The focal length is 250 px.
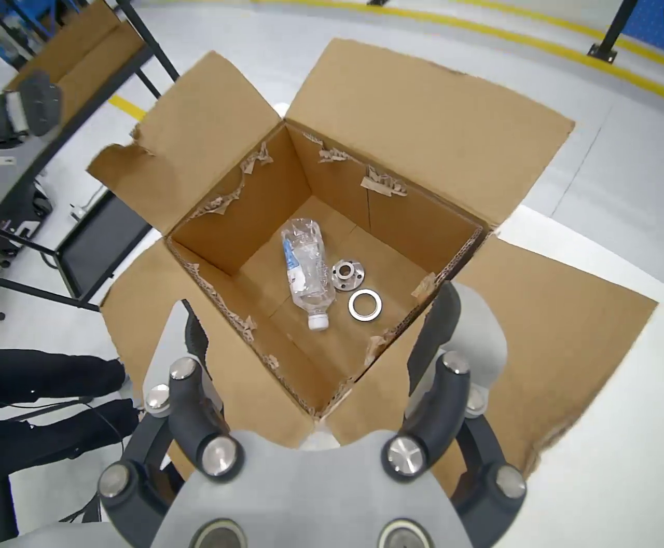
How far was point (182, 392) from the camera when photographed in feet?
0.235

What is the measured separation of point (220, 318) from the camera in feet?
0.861

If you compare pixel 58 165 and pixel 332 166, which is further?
pixel 58 165

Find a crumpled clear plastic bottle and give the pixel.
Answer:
(307, 269)

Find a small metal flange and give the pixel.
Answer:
(347, 273)

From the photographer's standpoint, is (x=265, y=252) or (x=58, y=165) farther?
(x=58, y=165)

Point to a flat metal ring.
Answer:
(366,305)

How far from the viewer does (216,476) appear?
5.3 cm

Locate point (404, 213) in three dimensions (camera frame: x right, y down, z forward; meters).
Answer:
(0.094, -0.075, 0.307)

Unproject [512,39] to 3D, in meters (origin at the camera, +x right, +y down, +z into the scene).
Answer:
(1.082, -1.392, 1.308)

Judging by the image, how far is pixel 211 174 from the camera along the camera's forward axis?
0.337 m

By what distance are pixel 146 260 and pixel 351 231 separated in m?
0.302

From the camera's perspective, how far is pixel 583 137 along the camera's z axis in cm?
103.9

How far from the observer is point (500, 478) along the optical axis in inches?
2.45

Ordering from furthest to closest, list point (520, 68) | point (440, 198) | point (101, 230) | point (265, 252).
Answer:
point (520, 68) → point (101, 230) → point (265, 252) → point (440, 198)

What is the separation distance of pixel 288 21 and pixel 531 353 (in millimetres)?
2668

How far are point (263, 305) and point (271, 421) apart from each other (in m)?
0.233

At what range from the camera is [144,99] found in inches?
70.96

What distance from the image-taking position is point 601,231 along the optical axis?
2.935 ft

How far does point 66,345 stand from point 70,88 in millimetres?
1229
